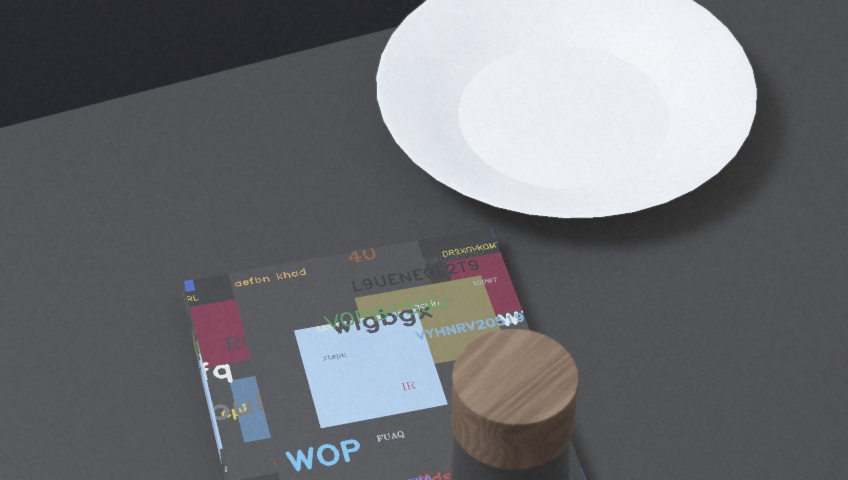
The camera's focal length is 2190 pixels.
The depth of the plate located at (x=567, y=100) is 103.2 cm.
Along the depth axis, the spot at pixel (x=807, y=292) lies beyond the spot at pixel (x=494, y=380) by 43.1 cm.
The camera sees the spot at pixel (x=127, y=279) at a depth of 95.7 cm.
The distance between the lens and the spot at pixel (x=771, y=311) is 94.4 cm.
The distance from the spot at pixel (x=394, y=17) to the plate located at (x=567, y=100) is 28.7 cm.
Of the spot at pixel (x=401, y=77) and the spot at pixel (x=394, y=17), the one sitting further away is the spot at pixel (x=394, y=17).
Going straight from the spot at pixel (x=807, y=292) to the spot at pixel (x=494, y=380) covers 45.6 cm.
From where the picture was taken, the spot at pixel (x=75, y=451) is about 89.0 cm away.
